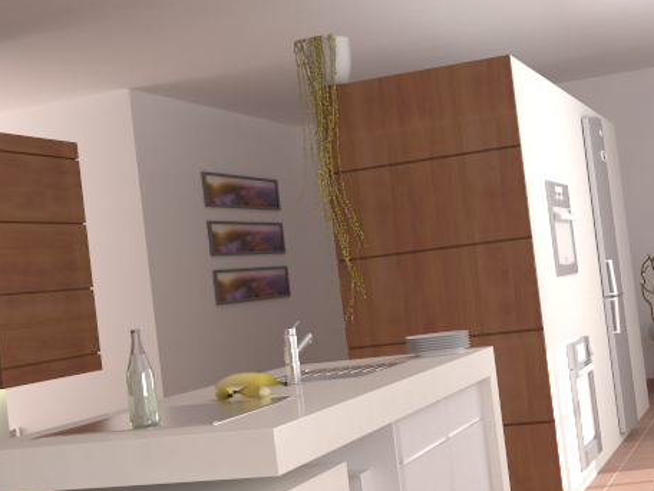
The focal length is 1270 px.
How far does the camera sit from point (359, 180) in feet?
18.9

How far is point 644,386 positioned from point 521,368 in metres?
3.58

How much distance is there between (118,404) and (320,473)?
5.31 m

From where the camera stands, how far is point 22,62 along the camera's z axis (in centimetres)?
691

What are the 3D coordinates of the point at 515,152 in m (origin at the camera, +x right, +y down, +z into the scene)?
(0.82, -0.40, 5.53)

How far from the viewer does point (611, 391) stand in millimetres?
7255

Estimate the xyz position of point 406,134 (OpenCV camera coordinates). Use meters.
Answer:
(0.36, -0.50, 5.70)

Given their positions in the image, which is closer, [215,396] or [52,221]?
[215,396]

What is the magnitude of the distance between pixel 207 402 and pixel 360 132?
2.43 meters

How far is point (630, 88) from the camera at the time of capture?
998 cm

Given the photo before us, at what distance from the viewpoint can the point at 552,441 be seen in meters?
5.49

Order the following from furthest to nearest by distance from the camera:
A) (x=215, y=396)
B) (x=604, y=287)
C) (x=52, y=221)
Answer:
(x=604, y=287) → (x=52, y=221) → (x=215, y=396)

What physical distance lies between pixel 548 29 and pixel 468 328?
9.35 feet

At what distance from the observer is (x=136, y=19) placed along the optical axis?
245 inches

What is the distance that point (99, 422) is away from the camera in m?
3.27

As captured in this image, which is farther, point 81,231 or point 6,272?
point 81,231

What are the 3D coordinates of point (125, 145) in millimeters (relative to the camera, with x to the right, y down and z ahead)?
(-1286, -636, 8108)

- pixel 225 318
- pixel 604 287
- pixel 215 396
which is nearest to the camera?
pixel 215 396

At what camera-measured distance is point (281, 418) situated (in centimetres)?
287

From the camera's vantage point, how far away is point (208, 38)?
6857 mm

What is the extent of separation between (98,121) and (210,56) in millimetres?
1163

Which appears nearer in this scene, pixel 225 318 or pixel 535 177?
pixel 535 177

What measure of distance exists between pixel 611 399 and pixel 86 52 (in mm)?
3500
